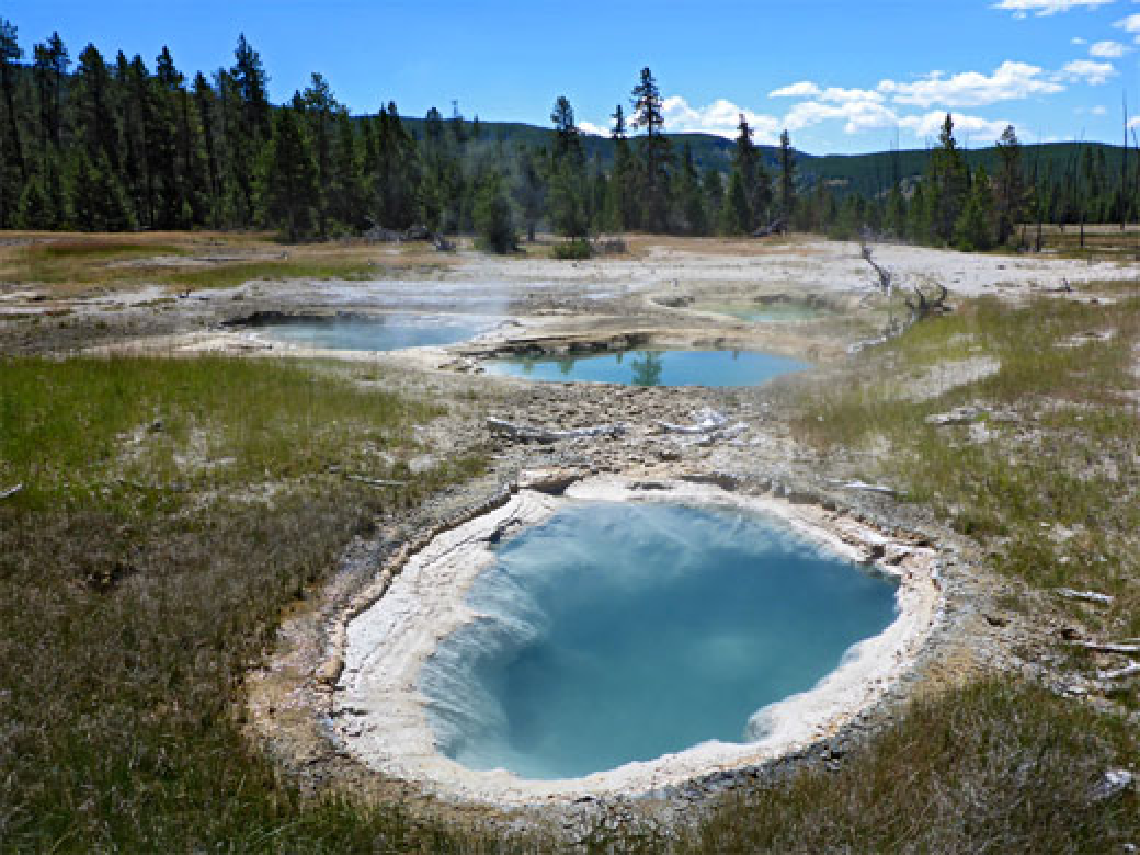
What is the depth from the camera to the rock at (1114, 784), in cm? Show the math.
Edge pixels: (1093, 788), (1139, 780)
True size parallel to the image plane ≈ 24.5 cm
Size in the image = √((1139 − 1093)² + (788 − 780)²) = 47 px
Focal length ≈ 750 px
Distance = focal length × true size ÷ size in the image = 750 × 24.5 ÷ 47 = 391.0 cm
